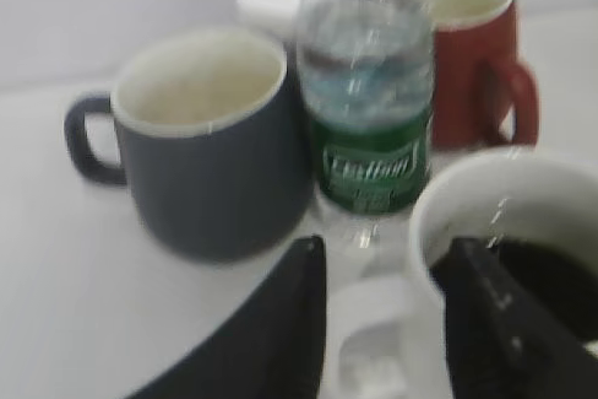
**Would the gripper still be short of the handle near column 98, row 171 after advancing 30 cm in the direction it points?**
No

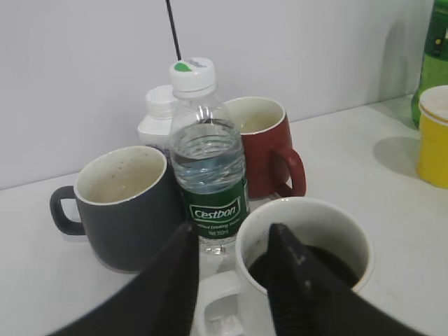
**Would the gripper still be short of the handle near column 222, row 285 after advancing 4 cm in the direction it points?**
Yes

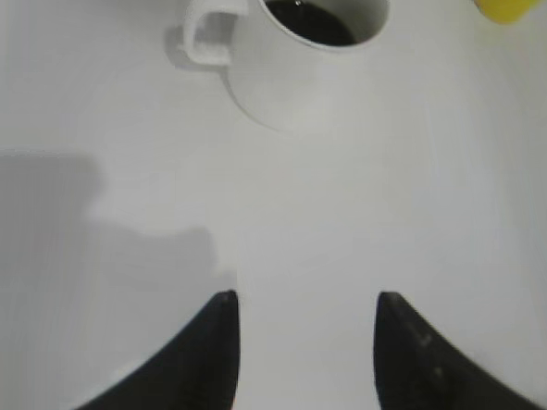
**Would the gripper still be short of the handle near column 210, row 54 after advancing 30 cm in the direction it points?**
No

